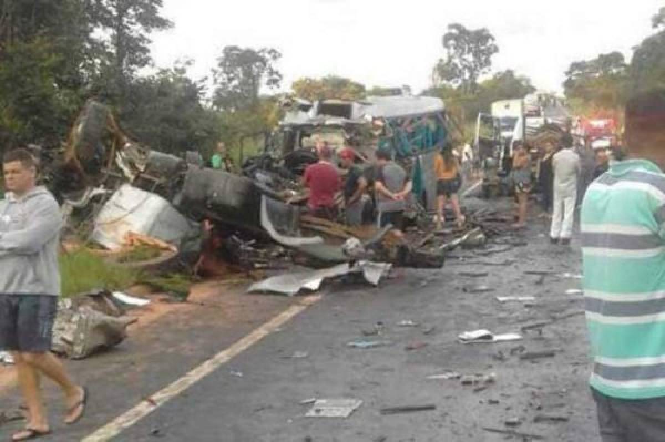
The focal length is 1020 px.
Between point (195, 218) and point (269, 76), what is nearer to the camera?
point (195, 218)

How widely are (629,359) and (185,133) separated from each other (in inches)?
1053

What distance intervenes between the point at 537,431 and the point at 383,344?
2.97m

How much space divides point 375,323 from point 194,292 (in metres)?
3.19

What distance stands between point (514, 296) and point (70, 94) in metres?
13.6

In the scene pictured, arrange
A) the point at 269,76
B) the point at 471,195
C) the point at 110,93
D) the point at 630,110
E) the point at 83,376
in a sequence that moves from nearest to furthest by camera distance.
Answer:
the point at 630,110, the point at 83,376, the point at 110,93, the point at 471,195, the point at 269,76

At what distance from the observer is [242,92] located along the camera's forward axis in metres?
53.2

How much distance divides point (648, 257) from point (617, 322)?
23 cm

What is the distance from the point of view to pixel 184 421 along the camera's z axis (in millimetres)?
6582

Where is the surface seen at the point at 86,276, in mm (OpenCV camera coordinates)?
(-2804, 628, 11633)

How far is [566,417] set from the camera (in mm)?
6500

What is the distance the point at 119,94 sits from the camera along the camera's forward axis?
2656 centimetres

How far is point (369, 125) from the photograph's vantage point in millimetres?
20203

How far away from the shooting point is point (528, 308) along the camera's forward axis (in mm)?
10930

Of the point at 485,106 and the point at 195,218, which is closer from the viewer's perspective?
the point at 195,218

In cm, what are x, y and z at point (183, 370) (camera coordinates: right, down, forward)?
(-119, 119, 814)

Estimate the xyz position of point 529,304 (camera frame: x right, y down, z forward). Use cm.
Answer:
(216, 92, 1118)

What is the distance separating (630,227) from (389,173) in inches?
458

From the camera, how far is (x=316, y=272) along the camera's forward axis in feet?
42.8

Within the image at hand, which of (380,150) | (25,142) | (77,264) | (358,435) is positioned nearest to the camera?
(358,435)

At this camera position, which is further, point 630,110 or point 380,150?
point 380,150

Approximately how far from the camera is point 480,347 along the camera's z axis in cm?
890

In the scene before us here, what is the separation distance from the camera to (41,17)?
23.8 m
